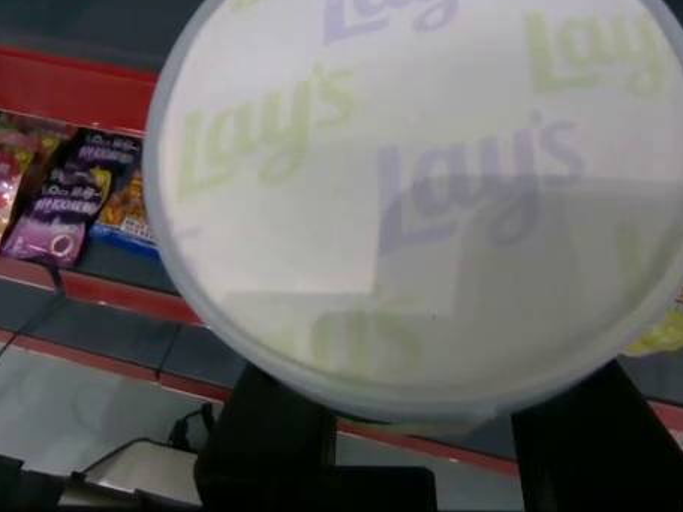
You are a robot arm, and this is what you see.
Say whether point (71,400) is located less than 2 m from the camera that shot this. Format: JSON
=> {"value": true}
which one closer to camera, point (56,113) or point (165,373)? Format: JSON
=> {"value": "point (56,113)"}
How far does the camera sit from point (41,360), in metres? Format: JSON
=> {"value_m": 1.191}
Compute the depth of point (186,457) in camera coordinates. I need it in metres. Format: JSON
=> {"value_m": 0.900}
Depth reading at point (211,397), in metres? Format: JSON
=> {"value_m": 1.097}
Can you tell how far point (114,461) is from the camera, in metres? Format: JSON
=> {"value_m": 0.895}
